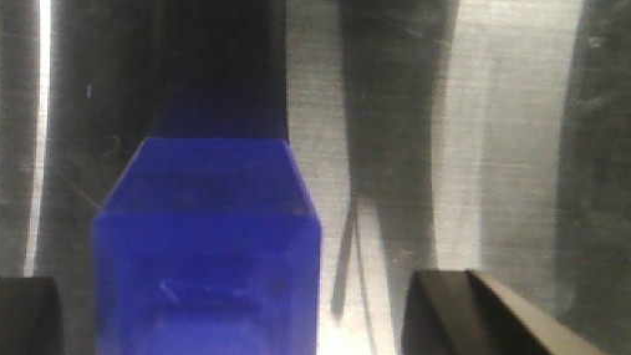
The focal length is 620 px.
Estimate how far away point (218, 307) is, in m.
0.116
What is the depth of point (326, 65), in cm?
18.3
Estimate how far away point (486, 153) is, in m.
0.187
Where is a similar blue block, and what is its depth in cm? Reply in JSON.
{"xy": [205, 231], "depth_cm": 12.0}
